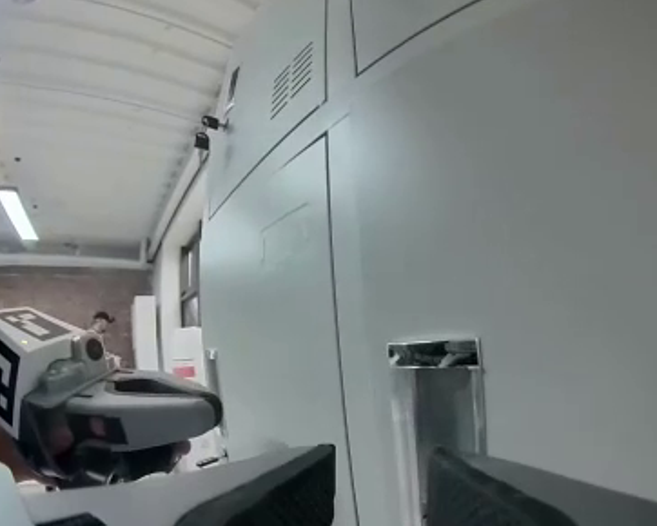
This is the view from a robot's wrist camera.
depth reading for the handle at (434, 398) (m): 0.102
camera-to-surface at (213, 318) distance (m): 0.331
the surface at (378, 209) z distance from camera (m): 0.145
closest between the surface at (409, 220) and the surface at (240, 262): surface at (409, 220)
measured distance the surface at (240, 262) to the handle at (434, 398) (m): 0.231
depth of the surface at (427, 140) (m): 0.127
